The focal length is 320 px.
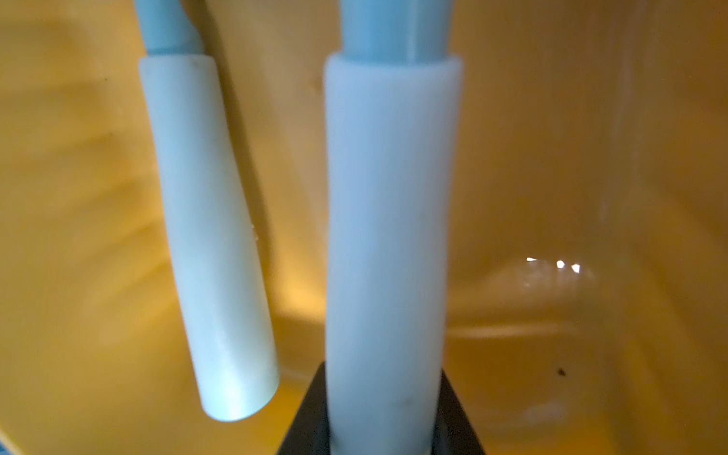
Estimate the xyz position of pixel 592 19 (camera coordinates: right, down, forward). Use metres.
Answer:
(0.042, -0.036, 0.056)

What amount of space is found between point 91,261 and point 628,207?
0.461ft

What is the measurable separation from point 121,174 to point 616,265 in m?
0.14

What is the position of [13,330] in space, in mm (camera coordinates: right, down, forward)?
(-89, 24, 86)

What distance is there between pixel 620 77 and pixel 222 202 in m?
0.09

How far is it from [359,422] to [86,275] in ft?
0.29

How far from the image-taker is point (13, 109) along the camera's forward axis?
8.0cm

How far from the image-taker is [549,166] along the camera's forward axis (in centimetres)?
7.0

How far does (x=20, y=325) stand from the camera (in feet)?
0.29

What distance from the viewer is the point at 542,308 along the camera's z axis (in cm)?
8.7

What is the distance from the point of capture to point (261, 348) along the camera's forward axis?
0.323 ft

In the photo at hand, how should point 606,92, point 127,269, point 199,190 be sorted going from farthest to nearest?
point 127,269, point 199,190, point 606,92

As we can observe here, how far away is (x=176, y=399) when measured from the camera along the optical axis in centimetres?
11.2

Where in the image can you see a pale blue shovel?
(388, 228)

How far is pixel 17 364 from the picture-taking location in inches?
3.45

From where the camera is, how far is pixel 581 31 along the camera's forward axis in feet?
0.19

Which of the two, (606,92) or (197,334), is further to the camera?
(197,334)

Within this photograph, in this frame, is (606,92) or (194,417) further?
(194,417)

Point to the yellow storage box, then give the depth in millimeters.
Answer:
(656,153), 60 millimeters
